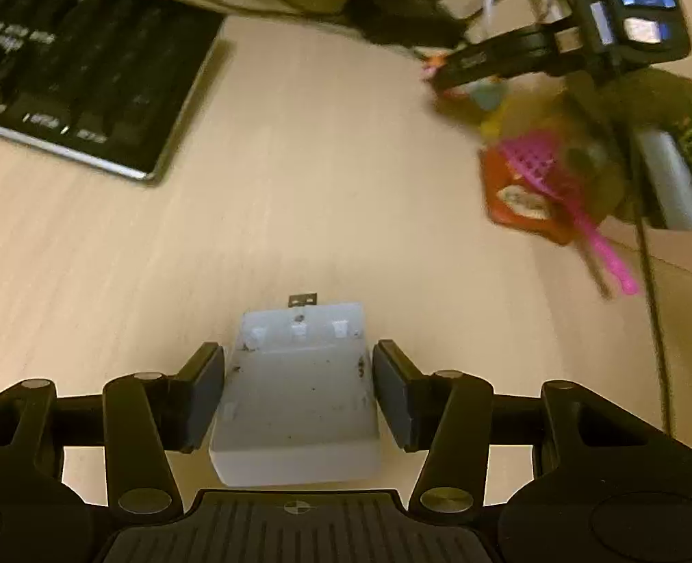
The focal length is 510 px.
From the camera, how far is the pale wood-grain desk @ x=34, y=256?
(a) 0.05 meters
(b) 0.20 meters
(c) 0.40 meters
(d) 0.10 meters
b
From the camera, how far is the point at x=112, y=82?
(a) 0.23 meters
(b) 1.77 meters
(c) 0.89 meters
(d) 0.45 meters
a
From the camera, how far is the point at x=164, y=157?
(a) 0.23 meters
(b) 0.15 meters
a
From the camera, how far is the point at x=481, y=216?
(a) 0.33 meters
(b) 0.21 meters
a
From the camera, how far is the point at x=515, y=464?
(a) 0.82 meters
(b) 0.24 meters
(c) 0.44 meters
b
